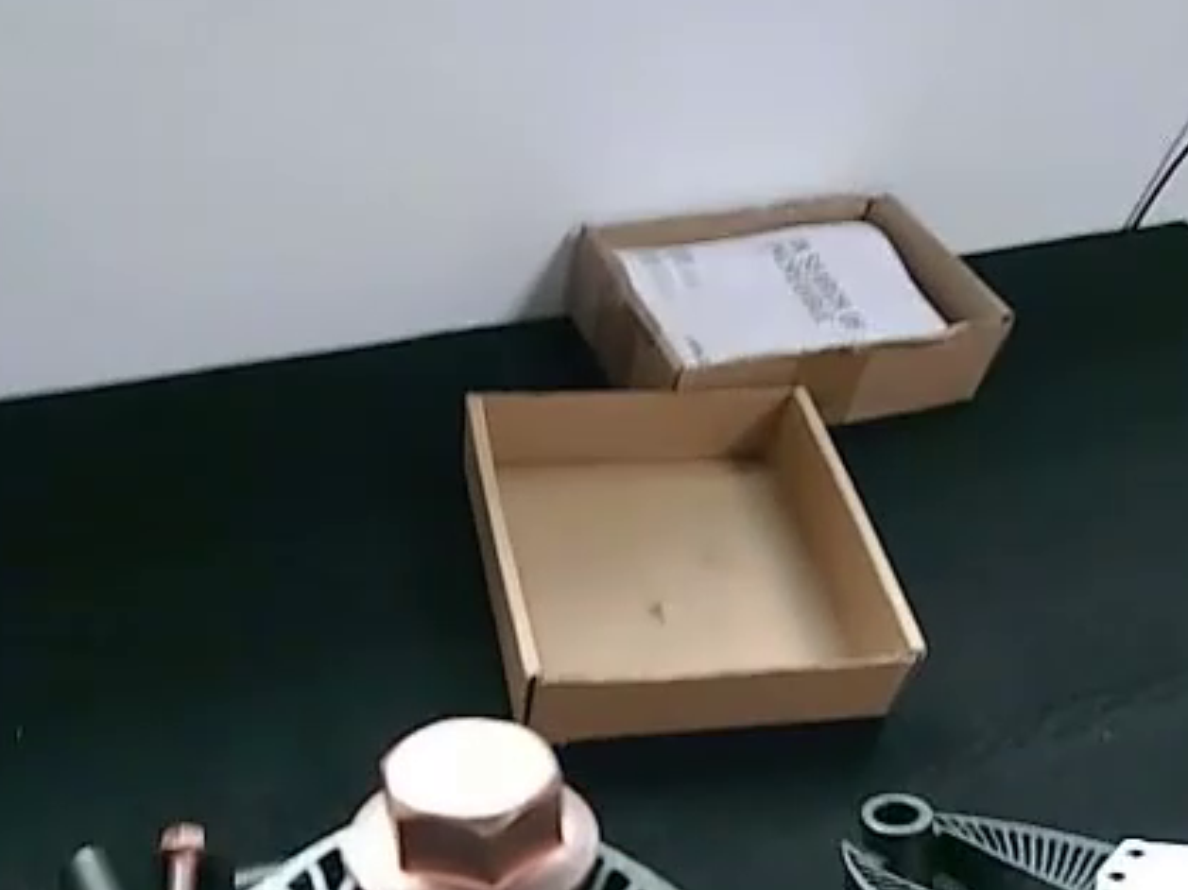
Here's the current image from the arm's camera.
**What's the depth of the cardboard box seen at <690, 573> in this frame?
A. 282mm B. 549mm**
B.

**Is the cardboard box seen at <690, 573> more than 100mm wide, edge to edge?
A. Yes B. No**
A.

